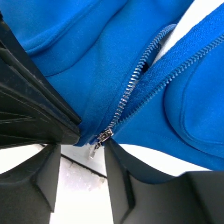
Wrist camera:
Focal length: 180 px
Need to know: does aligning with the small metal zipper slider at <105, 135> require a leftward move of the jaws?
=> No.
